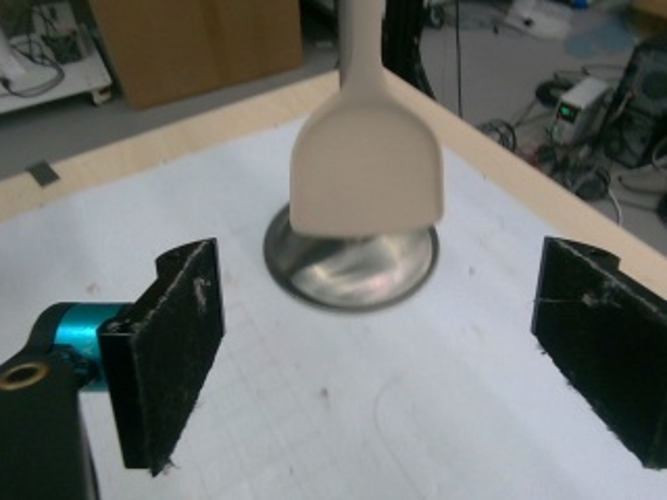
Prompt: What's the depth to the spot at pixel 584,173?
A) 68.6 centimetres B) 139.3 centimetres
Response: B

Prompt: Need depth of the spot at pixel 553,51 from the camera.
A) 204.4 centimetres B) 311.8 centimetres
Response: A

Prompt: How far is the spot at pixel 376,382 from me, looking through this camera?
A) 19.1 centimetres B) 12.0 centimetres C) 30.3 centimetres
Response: C

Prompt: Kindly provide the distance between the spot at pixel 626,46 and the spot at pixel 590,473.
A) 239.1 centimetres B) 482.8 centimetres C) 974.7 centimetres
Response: A

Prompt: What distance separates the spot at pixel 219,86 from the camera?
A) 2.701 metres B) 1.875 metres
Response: B

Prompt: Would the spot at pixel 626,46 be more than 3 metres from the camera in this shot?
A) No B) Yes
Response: A

